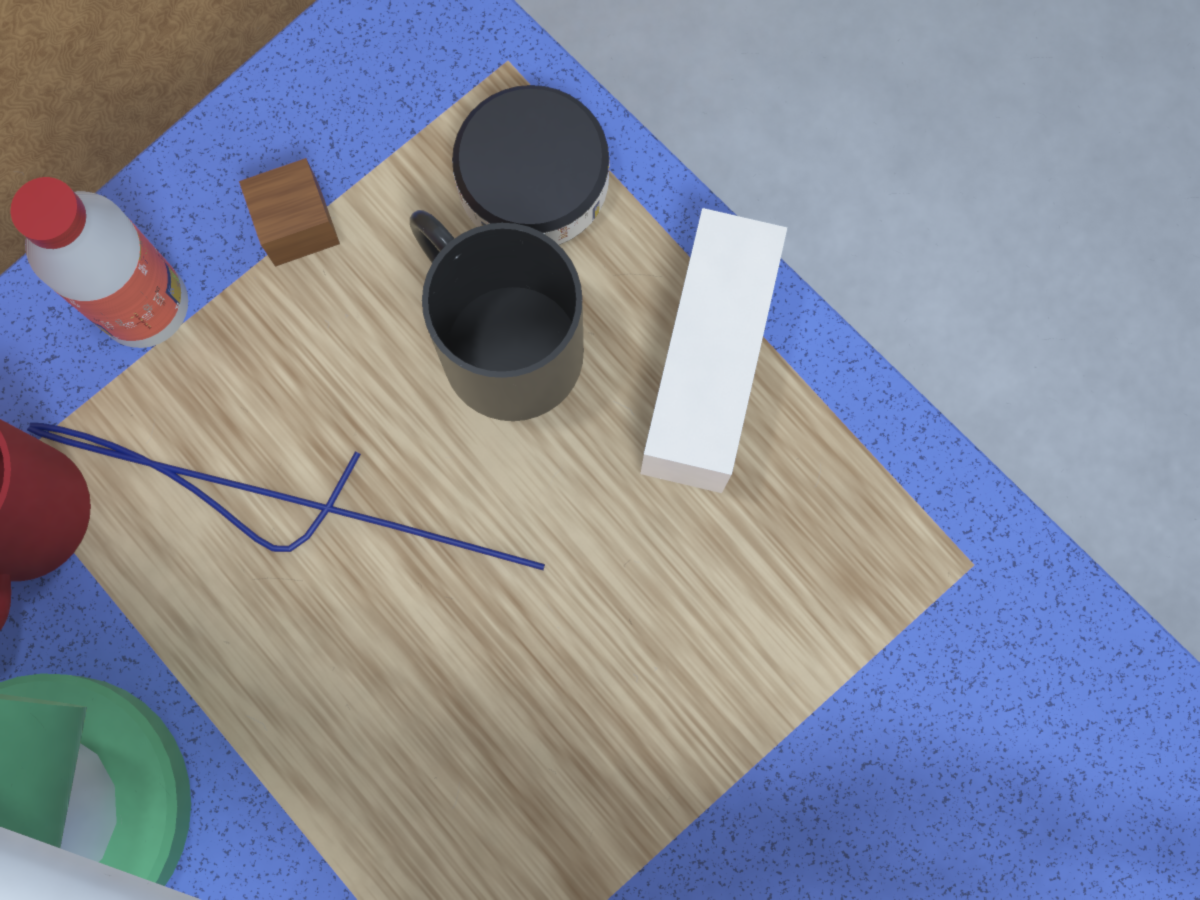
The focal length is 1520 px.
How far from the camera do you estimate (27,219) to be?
0.69m

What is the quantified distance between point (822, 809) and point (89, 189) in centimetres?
73.2

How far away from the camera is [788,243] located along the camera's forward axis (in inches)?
59.52

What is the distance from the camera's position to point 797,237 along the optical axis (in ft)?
4.96

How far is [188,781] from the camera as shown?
30.82 inches

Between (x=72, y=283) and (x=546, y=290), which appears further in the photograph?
(x=546, y=290)

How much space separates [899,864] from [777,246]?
0.33m

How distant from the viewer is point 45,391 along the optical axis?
0.83m

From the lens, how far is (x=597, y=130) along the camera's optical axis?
0.82m

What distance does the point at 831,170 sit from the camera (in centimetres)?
152.6

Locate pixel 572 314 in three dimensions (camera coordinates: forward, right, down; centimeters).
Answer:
(80.8, -1.5, -7.2)

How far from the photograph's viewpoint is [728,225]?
2.573 ft

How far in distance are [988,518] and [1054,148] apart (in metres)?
0.83

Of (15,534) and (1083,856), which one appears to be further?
(1083,856)

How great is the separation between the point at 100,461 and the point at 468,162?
25.6 cm

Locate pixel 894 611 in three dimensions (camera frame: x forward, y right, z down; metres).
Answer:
(0.806, 0.157, 0.086)

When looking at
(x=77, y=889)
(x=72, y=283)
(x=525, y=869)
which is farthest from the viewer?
(x=525, y=869)
